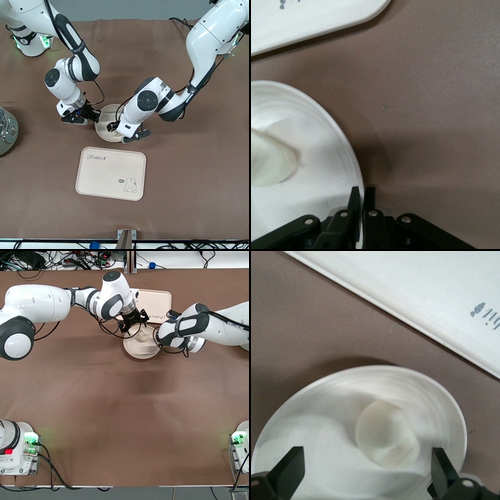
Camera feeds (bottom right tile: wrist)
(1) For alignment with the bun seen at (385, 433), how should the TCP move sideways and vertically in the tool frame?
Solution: Relative to where the gripper currently aims, the bun seen at (385, 433) lies 1.4 cm to the right and 1.2 cm up.
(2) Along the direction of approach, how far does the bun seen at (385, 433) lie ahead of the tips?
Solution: To be level with the bun seen at (385, 433), the gripper must still advance 2.5 cm.
